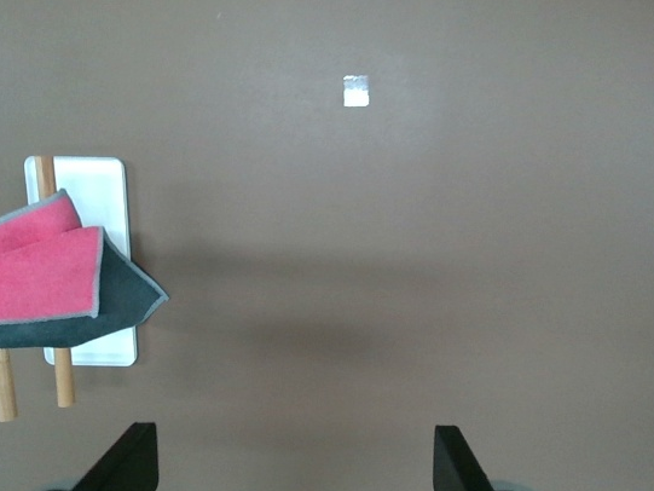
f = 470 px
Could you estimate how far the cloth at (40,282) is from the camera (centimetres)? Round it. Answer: about 41 cm
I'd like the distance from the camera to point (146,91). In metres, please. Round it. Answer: about 0.50 m
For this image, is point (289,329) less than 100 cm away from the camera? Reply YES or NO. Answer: YES
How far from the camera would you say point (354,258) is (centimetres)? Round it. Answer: about 53 cm
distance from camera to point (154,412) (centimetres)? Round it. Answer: about 57 cm
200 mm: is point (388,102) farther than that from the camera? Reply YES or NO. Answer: YES
